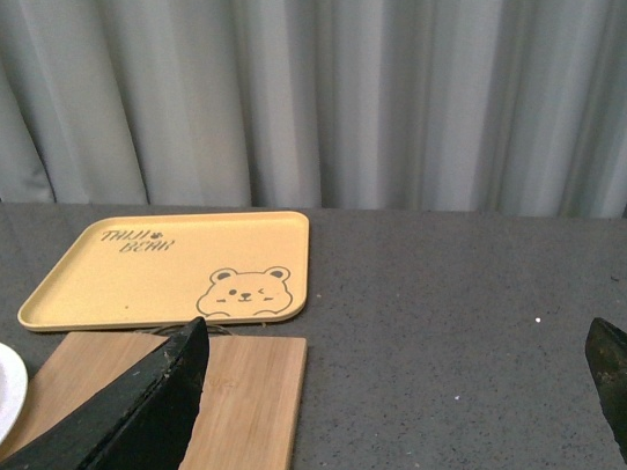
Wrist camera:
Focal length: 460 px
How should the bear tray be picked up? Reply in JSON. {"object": "bear tray", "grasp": "pinch the raised rim", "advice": "lift slowly and keep it level"}
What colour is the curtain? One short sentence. The curtain is grey.
Give the two-axis move, ignoring depth, that centers the gripper on the board @ column 223, row 408. Round it. Left: 0.11 m and down: 0.24 m.
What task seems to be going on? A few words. Unclear; perhaps tabletop object handling
